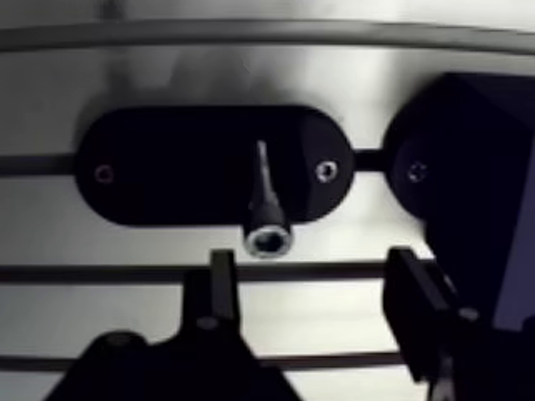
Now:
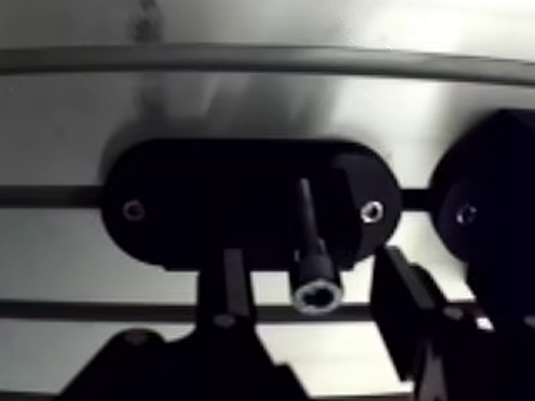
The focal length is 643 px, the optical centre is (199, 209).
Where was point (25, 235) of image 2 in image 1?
[8, 203]
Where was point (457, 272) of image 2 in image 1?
[416, 231]
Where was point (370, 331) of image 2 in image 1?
[335, 289]
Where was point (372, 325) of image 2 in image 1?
[336, 283]
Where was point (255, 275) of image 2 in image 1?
[222, 235]
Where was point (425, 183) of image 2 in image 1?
[378, 144]
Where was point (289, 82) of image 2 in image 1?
[245, 52]
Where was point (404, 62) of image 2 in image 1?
[353, 31]
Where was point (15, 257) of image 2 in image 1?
out of view
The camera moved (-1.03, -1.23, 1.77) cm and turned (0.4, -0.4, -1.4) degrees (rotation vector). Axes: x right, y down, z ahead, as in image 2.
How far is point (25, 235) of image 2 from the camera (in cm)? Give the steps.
Same point in image 1: (8, 203)
Lens distortion: too large to triangulate
Depth by eye ≈ 23.3 cm
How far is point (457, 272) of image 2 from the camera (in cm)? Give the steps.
Same point in image 1: (416, 231)
Lens distortion: too large to triangulate
Depth by eye ≈ 24.0 cm
